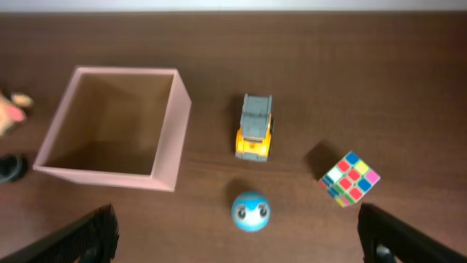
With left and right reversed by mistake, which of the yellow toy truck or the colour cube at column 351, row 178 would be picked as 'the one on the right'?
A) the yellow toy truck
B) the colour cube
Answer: A
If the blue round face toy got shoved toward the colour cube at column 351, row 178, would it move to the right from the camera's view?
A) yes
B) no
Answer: A
